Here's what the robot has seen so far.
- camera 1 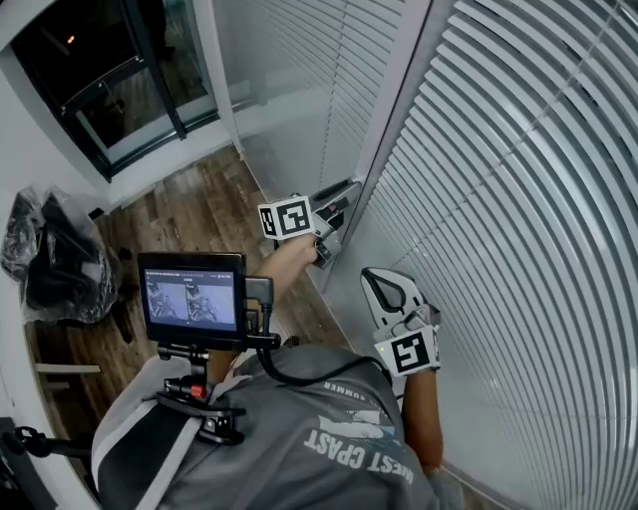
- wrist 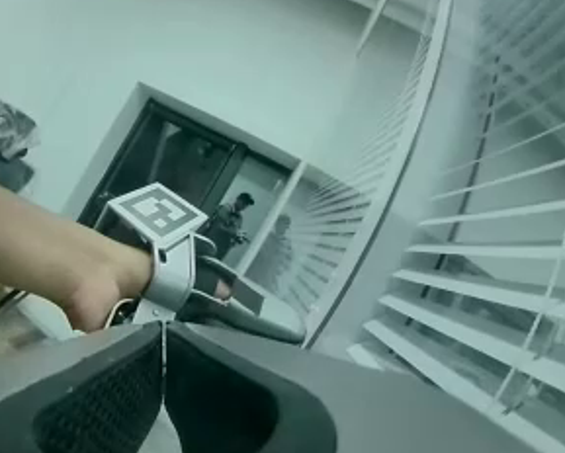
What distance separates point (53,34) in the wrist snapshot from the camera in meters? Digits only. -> 1.59
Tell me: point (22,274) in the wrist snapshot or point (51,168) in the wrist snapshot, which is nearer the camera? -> point (22,274) in the wrist snapshot
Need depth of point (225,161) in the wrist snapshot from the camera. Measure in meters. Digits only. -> 2.04
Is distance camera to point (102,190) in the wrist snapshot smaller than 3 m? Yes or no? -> Yes
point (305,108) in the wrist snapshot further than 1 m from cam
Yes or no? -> Yes
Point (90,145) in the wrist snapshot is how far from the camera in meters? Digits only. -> 1.71
